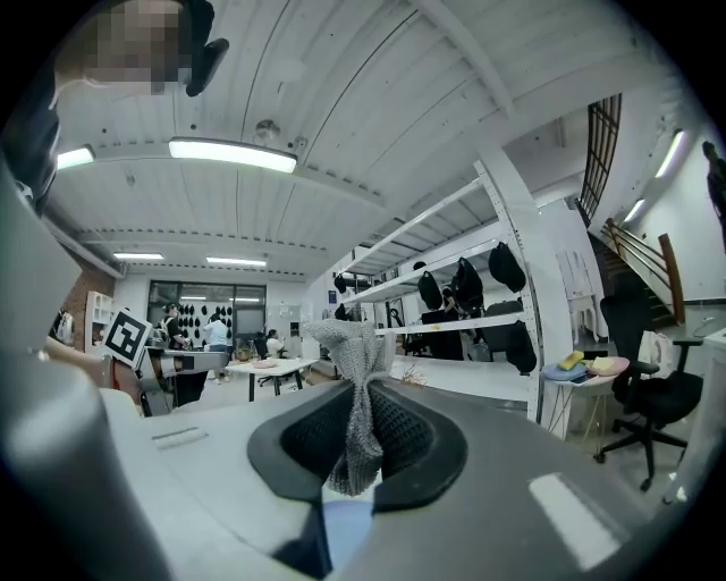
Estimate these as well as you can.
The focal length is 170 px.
Range to the grey knitted cloth @ (354, 364)?
0.3 ft

Quick check: how far is the point at (376, 182) from the grey knitted cloth @ (354, 364)?
8.4 ft

Note to self: check how much farther the point at (246, 227) is from the camera than the point at (442, 175).
3.0 ft

closer one? the point at (269, 255) / the point at (389, 205)
The point at (389, 205)

Between the point at (442, 175) and the point at (231, 202), what's the distance?
9.4 ft

Is the point at (471, 285) farther from the camera than the point at (376, 182)? Reply YES or NO.
NO

